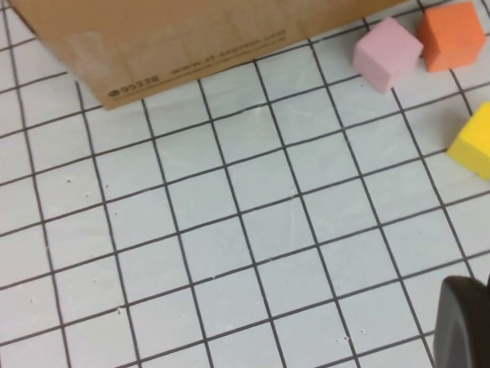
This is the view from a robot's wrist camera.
### Verify: width of the pink cube at x=385, y=55 > 1 inch? Return a boolean.
true

